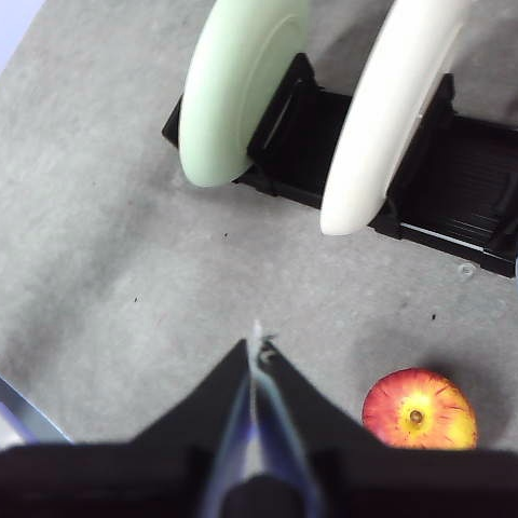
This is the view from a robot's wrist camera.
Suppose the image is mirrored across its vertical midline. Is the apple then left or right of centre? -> left
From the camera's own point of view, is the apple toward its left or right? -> right
